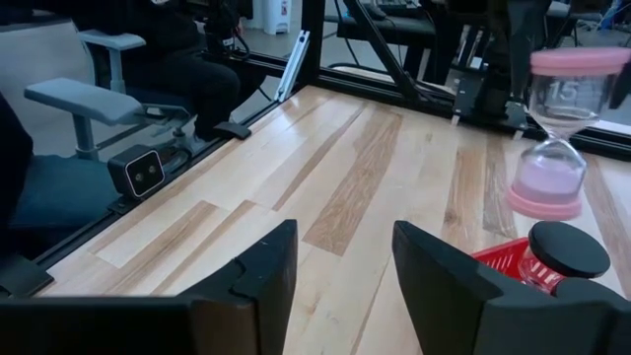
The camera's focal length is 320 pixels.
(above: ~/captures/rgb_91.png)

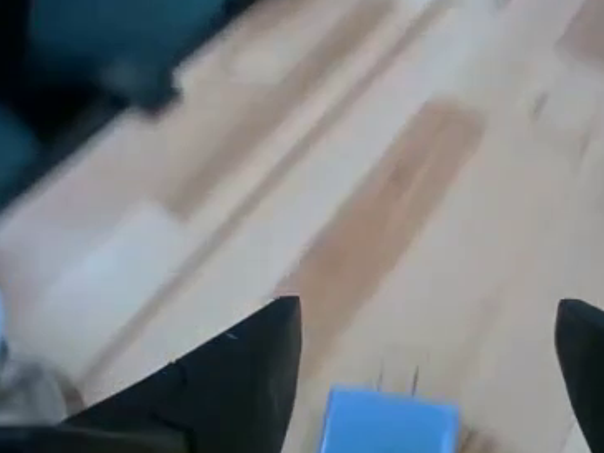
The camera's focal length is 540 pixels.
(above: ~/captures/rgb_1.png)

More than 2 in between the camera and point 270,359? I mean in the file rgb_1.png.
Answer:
yes
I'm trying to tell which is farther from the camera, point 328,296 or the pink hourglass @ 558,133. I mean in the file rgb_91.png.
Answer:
point 328,296
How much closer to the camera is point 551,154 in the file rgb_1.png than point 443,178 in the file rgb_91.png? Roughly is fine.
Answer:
7 in
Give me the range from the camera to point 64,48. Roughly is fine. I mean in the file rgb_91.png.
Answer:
87 in
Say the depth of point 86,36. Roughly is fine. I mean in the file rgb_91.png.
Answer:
42 in
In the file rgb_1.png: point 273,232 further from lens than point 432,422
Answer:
yes
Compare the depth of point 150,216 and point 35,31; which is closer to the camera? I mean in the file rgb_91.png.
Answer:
point 150,216
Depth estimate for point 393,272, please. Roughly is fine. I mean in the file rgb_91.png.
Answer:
12 in
